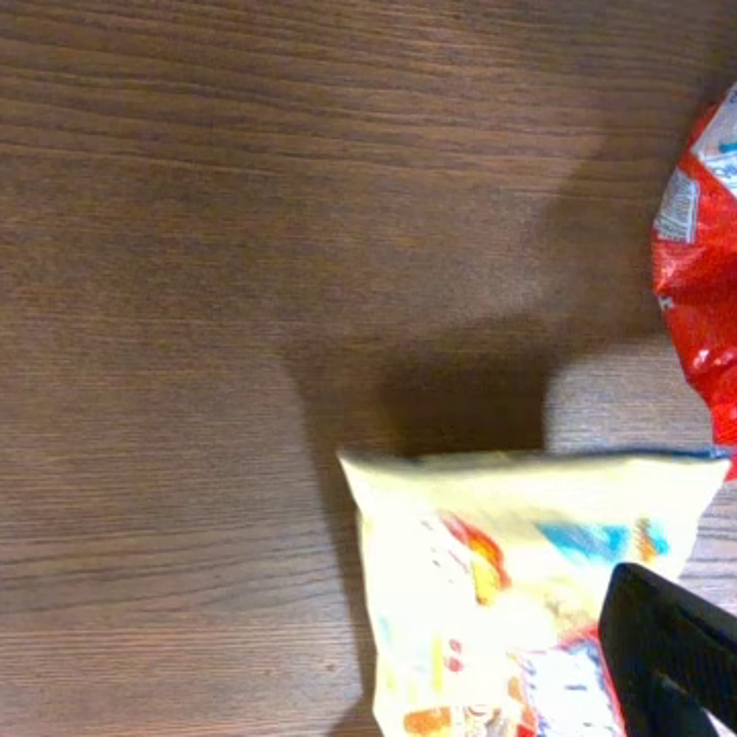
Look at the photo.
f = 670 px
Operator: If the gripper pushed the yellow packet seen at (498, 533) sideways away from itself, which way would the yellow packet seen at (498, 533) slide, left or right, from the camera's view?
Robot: right
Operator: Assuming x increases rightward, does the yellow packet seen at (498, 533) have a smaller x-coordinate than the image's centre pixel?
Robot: no
